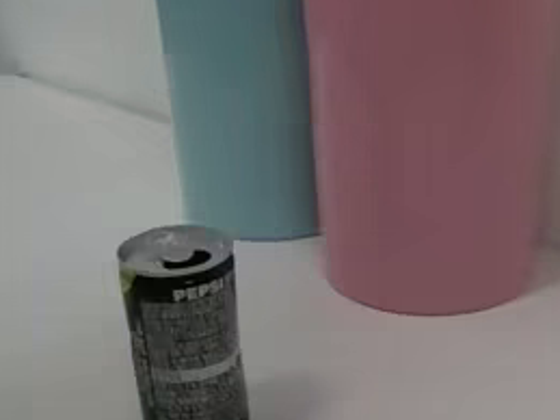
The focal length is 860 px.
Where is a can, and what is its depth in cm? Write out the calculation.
Position in the image: (184, 345)
Opposite edges: (131, 346), (239, 336)
Size in pixels = sqrt((239 - 131)^2 + (346 - 336)^2) = 108 px
Actual size ≈ 4.9 cm
Depth = focal length * actual size / size in pixels = 860 * 4.9 / 108 = 39.0 cm
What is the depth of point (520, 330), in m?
0.53
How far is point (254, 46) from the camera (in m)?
0.58
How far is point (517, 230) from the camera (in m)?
0.54
